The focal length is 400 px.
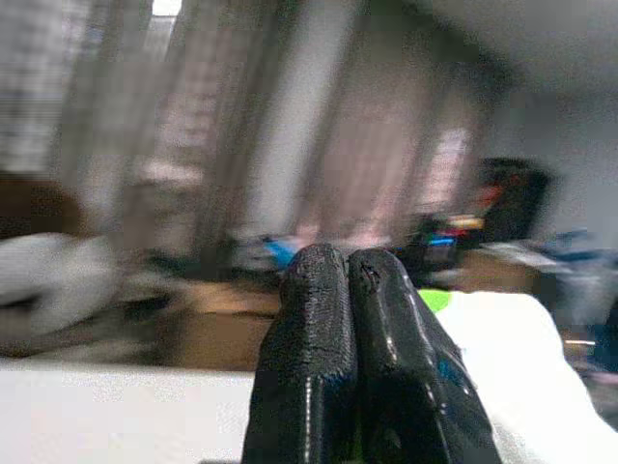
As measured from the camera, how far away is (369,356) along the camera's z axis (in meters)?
0.063

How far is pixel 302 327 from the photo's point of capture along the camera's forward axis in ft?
0.206

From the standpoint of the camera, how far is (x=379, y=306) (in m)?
0.069

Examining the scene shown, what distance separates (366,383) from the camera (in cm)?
6.1

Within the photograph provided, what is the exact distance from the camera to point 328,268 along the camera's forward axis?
0.259 feet

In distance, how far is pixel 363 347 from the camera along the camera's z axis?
0.212 feet

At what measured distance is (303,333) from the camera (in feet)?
0.203

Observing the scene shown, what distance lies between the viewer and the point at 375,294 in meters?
0.073

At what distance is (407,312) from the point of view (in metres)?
0.067
